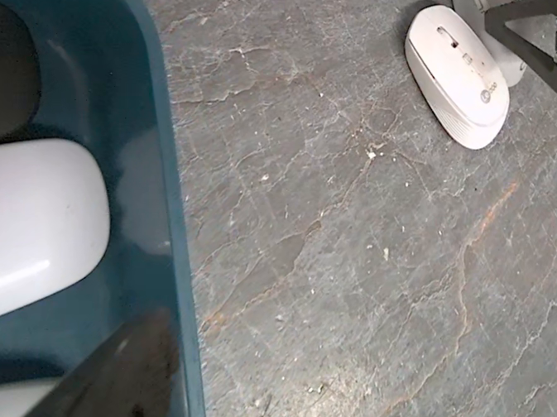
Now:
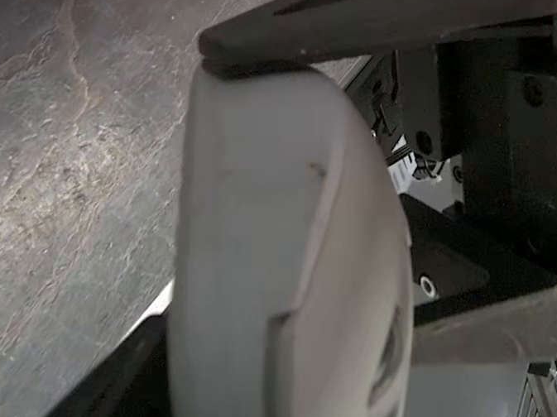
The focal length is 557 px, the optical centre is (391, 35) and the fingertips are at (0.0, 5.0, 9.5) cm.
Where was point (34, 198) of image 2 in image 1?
[430, 393]
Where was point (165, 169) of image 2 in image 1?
[504, 401]
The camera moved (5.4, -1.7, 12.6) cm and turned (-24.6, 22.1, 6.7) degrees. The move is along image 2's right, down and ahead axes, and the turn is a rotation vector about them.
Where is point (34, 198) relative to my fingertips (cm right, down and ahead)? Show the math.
Match in image 1: (430, 393)
Lens distortion: small
Without the rotation = (430, 393) rotated by (24.6, -22.1, -6.7) degrees = (242, 125)
Parallax in x = 242 - 34 = 208 px
Pixels from centre = 242 - 391 = -149 px
Depth = (focal length · move right - pixels from centre · move ahead) / parallax = (557 · 5.4 - (-149) · 12.6) / 208 = (3007.8 - (-1877.4)) / 208 = 4885.2 / 208 = 23.5 cm
Right of the camera ≈ -15.1 cm
Down from the camera ≈ 6.5 cm
Offset = (right, down, depth) - fingertips = (-15.1, 6.5, 23.5) - (0.0, 5.0, 9.5) = (-15.1, 1.5, 14.0) cm
Would the fingertips close on that exact spot? no
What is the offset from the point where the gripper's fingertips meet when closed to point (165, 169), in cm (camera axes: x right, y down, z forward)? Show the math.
Match in image 1: (504, 401)
Lens distortion: small
Without the rotation = (504, 401) rotated by (24.6, -22.1, -6.7) degrees = (306, 116)
Parallax in x = 306 - 165 = 141 px
Pixels from centre = 306 - 391 = -85 px
Depth = (focal length · move right - pixels from centre · move ahead) / parallax = (557 · 5.4 - (-85) · 12.6) / 141 = (3007.8 - (-1071)) / 141 = 4078.8 / 141 = 28.9 cm
Right of the camera ≈ -11.8 cm
Down from the camera ≈ 6.5 cm
Offset = (right, down, depth) - fingertips = (-11.8, 6.5, 28.9) - (0.0, 5.0, 9.5) = (-11.8, 1.5, 19.4) cm
Would the fingertips close on that exact spot? no
